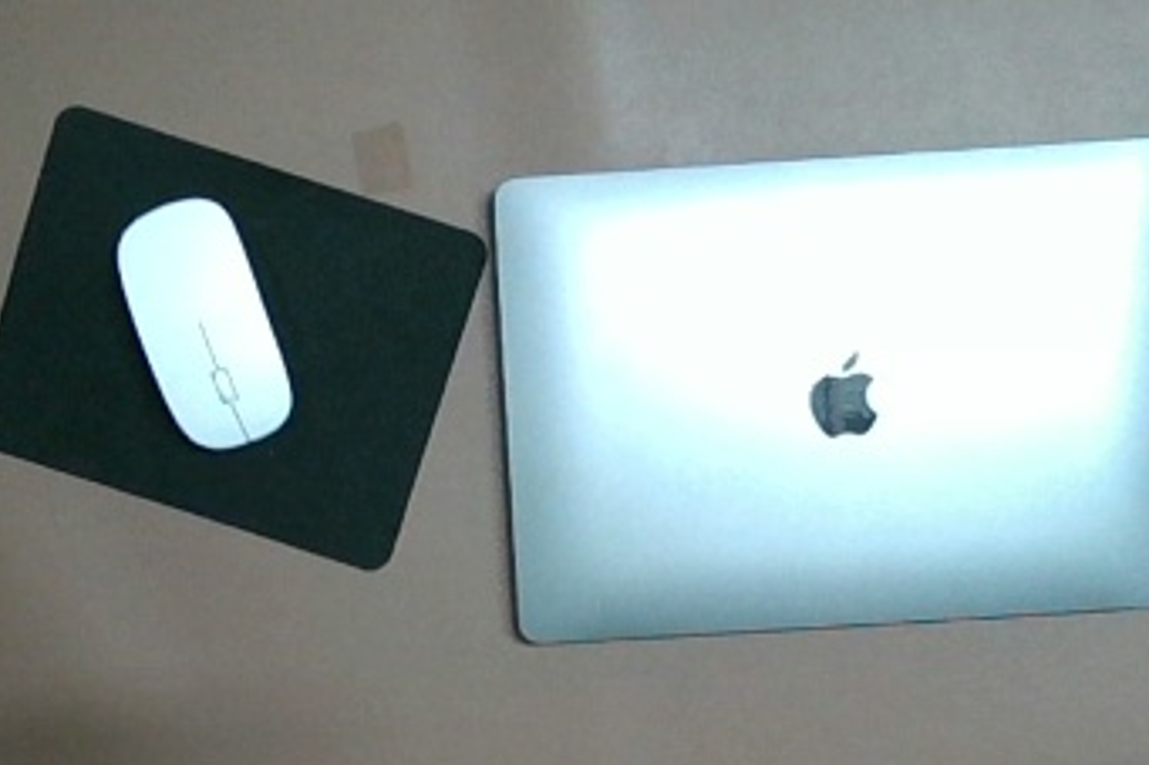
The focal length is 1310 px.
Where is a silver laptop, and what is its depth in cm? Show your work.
Location: (817, 395)
Endpoints: (831, 164), (858, 622)
Size in pixels = sqrt((858 - 831)**2 + (622 - 164)**2) = 459 px
Actual size ~ 20.6 cm
Distance = focal length * actual size / size in pixels = 1310 * 20.6 / 459 = 58.8 cm
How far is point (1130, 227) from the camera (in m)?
0.576
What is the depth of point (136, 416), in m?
0.605
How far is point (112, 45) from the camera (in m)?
0.587
